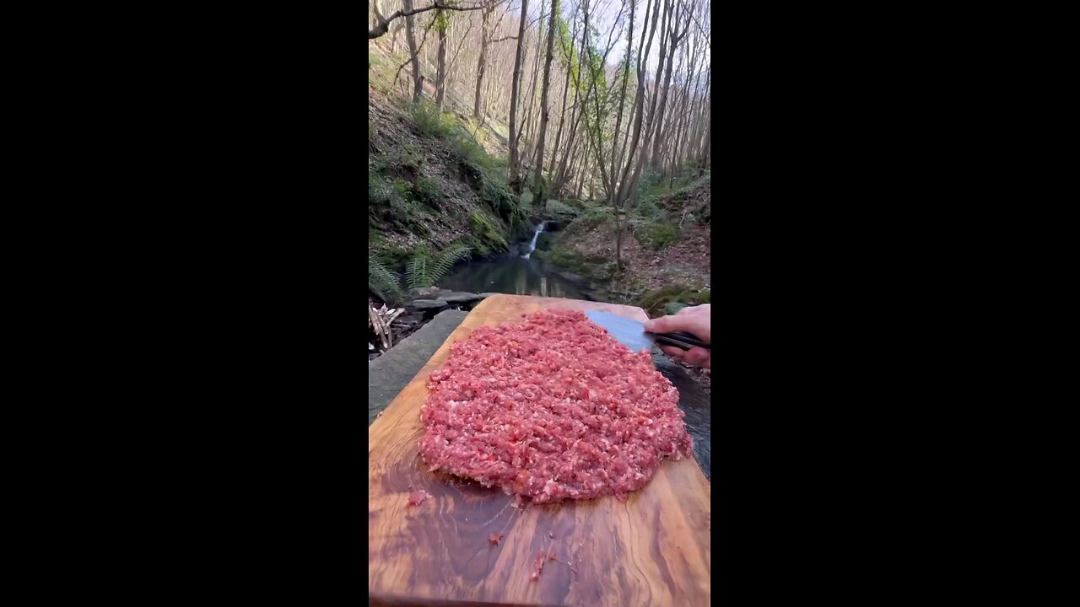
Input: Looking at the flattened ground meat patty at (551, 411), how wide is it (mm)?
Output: 270 millimetres
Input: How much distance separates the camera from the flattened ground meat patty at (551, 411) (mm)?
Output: 562 millimetres
